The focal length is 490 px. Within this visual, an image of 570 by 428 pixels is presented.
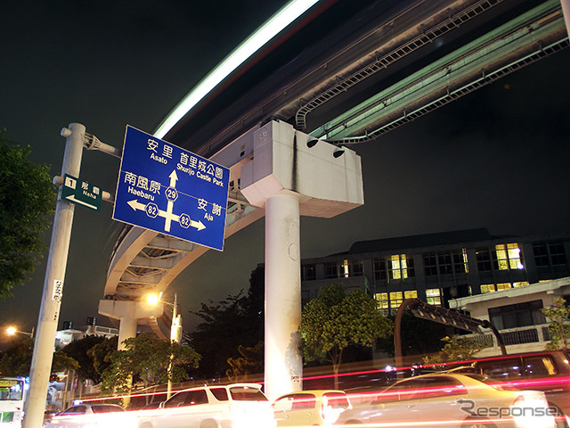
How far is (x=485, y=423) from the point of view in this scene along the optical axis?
26.2 ft

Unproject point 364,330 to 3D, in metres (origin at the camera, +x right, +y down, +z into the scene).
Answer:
(2.93, 4.27, 17.98)

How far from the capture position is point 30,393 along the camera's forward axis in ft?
29.2

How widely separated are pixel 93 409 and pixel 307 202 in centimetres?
1109

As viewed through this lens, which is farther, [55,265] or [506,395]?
[55,265]

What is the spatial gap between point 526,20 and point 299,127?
362 inches

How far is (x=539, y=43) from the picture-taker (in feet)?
55.8

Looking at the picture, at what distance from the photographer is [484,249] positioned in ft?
188

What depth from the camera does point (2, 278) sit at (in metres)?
10.3

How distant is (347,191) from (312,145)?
2.55 m

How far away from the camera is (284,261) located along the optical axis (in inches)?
750

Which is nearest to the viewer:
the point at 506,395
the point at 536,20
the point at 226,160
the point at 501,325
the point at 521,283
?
the point at 506,395

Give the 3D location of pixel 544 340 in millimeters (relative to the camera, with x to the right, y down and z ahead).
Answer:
(12181, 5913, 22969)

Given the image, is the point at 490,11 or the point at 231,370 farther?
the point at 231,370

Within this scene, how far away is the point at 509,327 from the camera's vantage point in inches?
1009

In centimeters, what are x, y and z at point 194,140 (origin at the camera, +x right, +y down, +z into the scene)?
(-443, -360, 2397)

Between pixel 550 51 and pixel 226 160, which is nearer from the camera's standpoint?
pixel 550 51

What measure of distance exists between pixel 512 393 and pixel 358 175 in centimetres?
1470

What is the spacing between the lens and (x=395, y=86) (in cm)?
1975

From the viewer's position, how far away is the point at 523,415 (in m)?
7.64

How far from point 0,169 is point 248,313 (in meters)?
41.0

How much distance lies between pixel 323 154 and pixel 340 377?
34.8 metres

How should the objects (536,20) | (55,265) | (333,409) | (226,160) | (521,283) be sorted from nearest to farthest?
(55,265), (333,409), (536,20), (226,160), (521,283)
